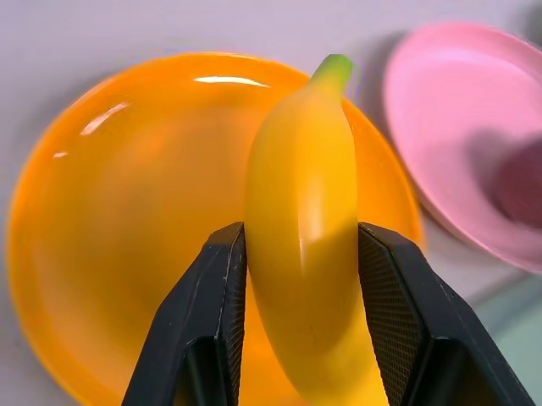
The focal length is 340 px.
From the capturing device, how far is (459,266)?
206 millimetres

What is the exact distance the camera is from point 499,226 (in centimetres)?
22.1

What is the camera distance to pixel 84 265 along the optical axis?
0.15 meters

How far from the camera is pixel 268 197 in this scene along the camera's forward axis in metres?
0.09

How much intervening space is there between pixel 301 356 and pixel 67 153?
14.6 cm

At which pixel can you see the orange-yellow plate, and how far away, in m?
[109,255], 0.157 m

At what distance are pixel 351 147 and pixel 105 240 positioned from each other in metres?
0.12

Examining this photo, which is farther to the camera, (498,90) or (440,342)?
(498,90)

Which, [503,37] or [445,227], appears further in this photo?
[503,37]

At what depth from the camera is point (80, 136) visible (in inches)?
6.55

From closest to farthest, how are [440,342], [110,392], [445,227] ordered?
1. [440,342]
2. [110,392]
3. [445,227]

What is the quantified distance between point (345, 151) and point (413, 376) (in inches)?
2.48

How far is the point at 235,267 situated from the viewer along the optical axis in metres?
0.08

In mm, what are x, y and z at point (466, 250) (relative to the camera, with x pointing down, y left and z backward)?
(30, -123, -211)

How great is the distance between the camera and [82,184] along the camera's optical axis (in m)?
0.16

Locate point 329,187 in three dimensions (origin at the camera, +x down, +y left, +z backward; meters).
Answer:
(-0.005, -0.016, -0.093)

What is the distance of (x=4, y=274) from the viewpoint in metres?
0.14

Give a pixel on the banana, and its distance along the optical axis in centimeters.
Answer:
[306,255], 8.8 centimeters
